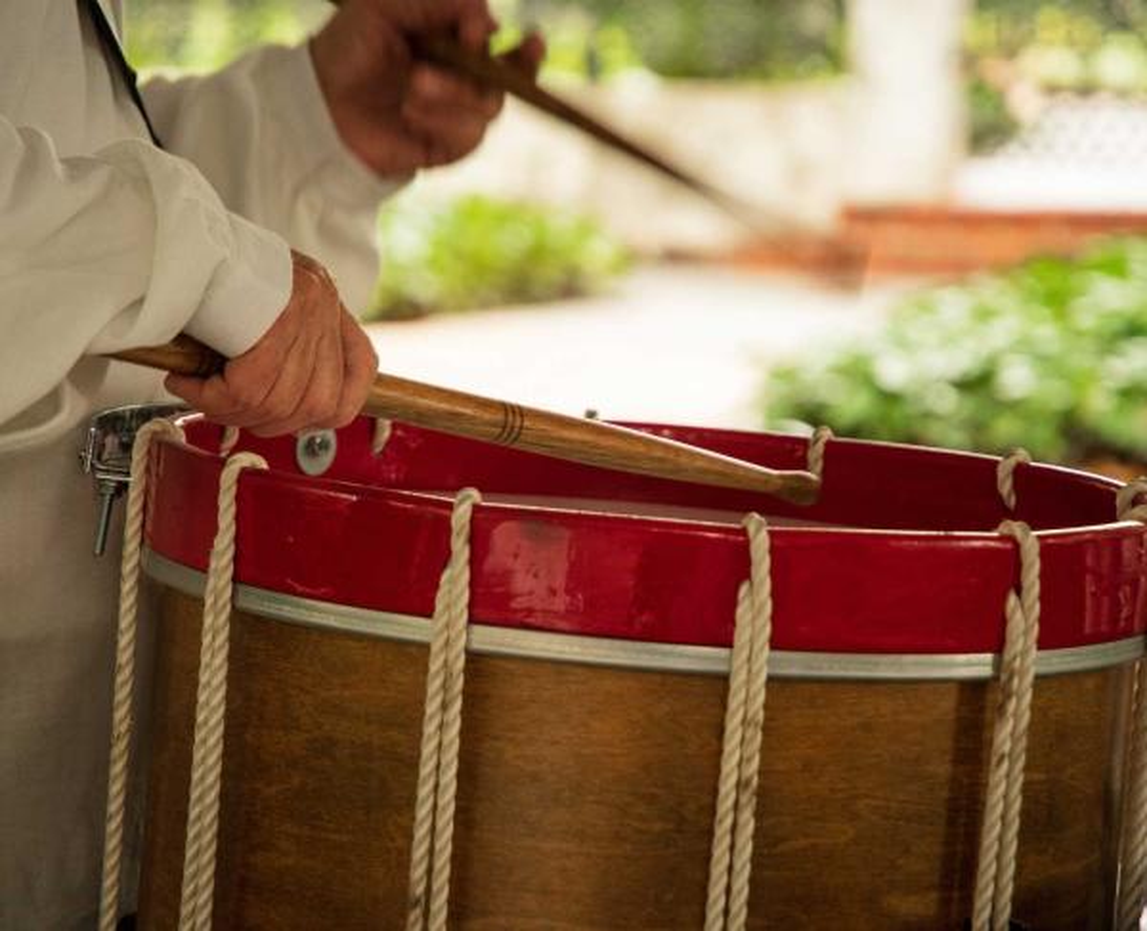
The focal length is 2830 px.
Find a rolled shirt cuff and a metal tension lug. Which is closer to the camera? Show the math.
Rolled shirt cuff: pixel (243, 289), depth ≈ 144.7 cm
Metal tension lug: pixel (115, 455), depth ≈ 160.5 cm
Depths: 144.7 < 160.5
Closer to the camera: rolled shirt cuff
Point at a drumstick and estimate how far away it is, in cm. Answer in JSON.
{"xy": [524, 429], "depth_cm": 153.2}
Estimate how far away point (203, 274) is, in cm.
143.3
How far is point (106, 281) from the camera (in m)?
1.424
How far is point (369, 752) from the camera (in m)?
1.418
